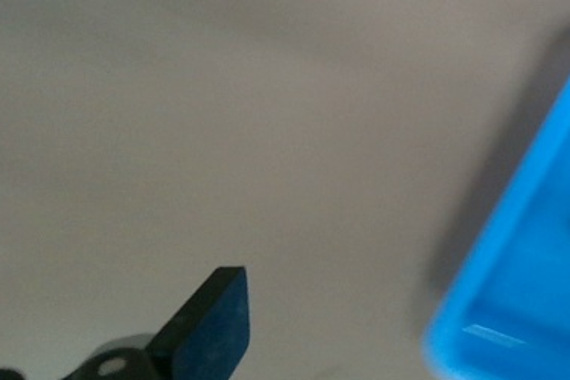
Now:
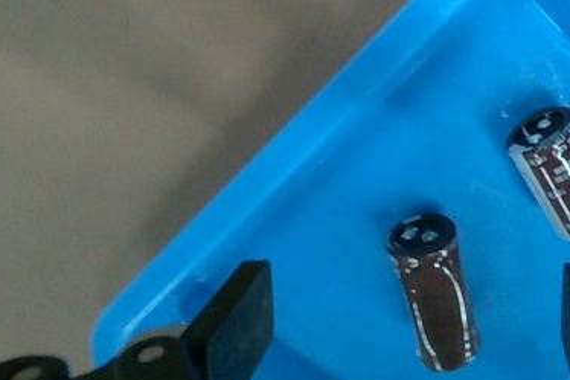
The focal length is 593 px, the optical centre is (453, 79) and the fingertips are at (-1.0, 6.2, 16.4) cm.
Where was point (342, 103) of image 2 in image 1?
[536, 164]
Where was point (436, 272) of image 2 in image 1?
out of view
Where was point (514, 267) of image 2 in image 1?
out of view
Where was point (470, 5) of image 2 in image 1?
out of view
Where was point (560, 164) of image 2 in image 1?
out of view
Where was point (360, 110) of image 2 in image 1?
[547, 165]
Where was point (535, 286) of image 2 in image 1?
out of view
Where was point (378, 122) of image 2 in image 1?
[557, 165]
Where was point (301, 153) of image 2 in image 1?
[524, 200]
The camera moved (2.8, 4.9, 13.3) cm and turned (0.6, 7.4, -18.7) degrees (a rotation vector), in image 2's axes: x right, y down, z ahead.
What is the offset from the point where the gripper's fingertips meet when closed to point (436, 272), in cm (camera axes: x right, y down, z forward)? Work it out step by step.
In image 1: out of view, so can't triangulate
Estimated depth ~ 23.9 cm
Right of the camera = (x - centre x) * depth / focal length = (436 - 453) * 23.9 / 593 = -0.7 cm
Down from the camera = (y - centre y) * depth / focal length = (272 - 79) * 23.9 / 593 = 7.8 cm
Offset = (right, down, depth) - fingertips = (-0.7, 7.8, 23.9) - (-1.0, 6.2, 16.4) = (0.3, 1.6, 7.5) cm
Between the fingers? no
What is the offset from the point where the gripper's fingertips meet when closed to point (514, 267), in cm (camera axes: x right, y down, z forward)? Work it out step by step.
In image 1: out of view, so can't triangulate
Estimated depth ~ 26.8 cm
Right of the camera = (x - centre x) * depth / focal length = (514 - 453) * 26.8 / 593 = 2.8 cm
Down from the camera = (y - centre y) * depth / focal length = (267 - 79) * 26.8 / 593 = 8.5 cm
Offset = (right, down, depth) - fingertips = (2.8, 8.5, 26.8) - (-1.0, 6.2, 16.4) = (3.8, 2.3, 10.4) cm
Between the fingers? no
